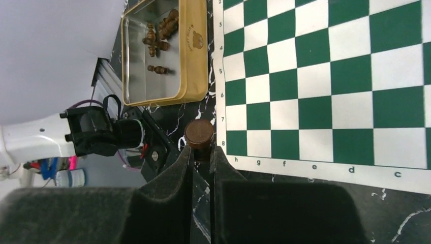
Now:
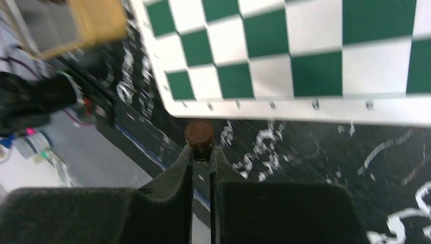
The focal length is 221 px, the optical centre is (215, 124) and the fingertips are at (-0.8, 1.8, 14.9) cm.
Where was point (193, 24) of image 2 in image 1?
[260, 100]
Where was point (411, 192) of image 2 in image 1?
out of view
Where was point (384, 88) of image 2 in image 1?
[409, 163]
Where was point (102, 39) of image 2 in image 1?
[187, 99]
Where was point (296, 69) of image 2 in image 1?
[336, 140]
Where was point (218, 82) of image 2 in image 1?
[270, 142]
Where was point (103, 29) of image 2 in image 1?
[190, 92]
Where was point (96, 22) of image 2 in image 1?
[188, 86]
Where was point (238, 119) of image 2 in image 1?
[281, 175]
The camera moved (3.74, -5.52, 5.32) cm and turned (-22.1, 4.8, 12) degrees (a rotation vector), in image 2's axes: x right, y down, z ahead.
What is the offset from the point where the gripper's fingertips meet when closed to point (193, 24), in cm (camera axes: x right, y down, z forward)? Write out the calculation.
Same point in image 1: (260, 100)
Lens distortion: small
Corrected for the turn = (260, 100) rotated by (22.1, -4.8, -12) degrees = (229, -2)
Parallax in x = 229 − 193 = 36 px
Pixels from centre = 229 − 215 = 14 px
Depth = (focal length × move right − pixels from centre × move ahead) ÷ parallax = (221 × 3.74 − 14 × 5.32) ÷ 36 = (826.54 − 74.48) ÷ 36 = 752.06 ÷ 36 = 20.9 cm
Right of the camera = (x − centre x) × depth ÷ focal length = (193 − 215) × 20.9 ÷ 221 = -2.1 cm
Down from the camera = (y − centre y) × depth ÷ focal length = (24 − 124) × 20.9 ÷ 221 = -9.5 cm
Offset = (right, down, depth) − fingertips = (-2.1, -9.5, 20.9) − (-0.8, 1.8, 14.9) = (-1.3, -11.3, 6.0) cm
If I closed now, would that point be between the fingertips? no
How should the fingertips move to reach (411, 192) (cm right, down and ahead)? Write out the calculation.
Same point in image 1: out of view, so can't triangulate
Depth by eye ≈ 17.3 cm
Right of the camera ≈ 15.6 cm
Down from the camera ≈ 5.4 cm
Offset = (right, down, depth) − fingertips = (15.6, 5.4, 17.3) − (-0.8, 1.8, 14.9) = (16.4, 3.6, 2.4) cm
If I closed now, would that point be between the fingertips? no
